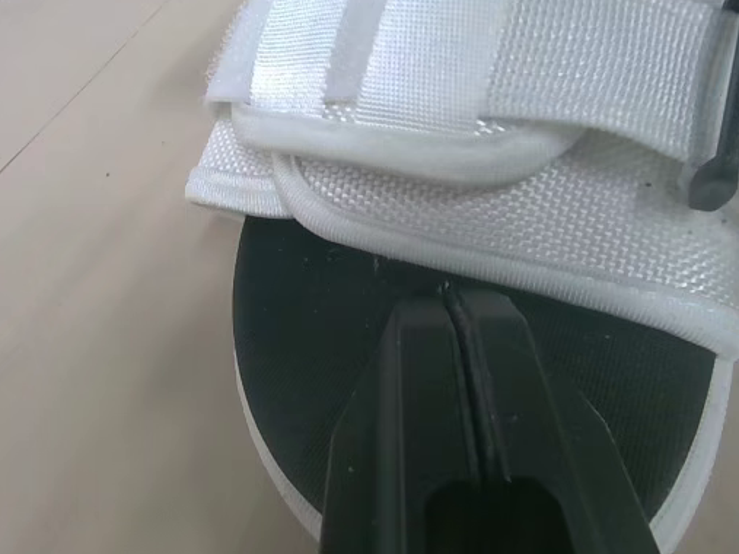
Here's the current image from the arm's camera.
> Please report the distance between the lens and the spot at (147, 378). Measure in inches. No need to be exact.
About 6 in.
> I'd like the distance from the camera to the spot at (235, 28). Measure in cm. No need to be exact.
Somewhere near 13 cm.
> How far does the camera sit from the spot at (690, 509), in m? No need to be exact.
Roughly 0.09 m from the viewpoint.
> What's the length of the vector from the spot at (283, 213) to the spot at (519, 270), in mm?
Somewhere around 49 mm.
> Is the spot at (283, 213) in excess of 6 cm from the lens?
yes
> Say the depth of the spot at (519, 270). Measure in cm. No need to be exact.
Depth: 9 cm.
